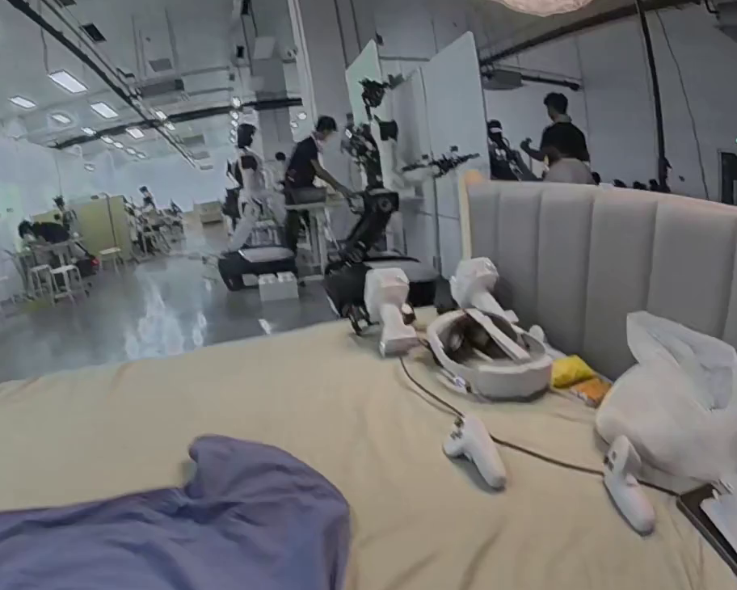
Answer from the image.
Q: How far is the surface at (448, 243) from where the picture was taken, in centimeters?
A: 363.8 centimeters
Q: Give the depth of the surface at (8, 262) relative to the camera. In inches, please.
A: 217.6 inches
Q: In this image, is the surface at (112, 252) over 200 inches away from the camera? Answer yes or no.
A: yes
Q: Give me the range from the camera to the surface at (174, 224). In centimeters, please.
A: 669.2 centimeters
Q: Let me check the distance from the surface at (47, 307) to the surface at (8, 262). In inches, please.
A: 72.8 inches
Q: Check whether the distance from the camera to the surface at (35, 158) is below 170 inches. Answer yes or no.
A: no
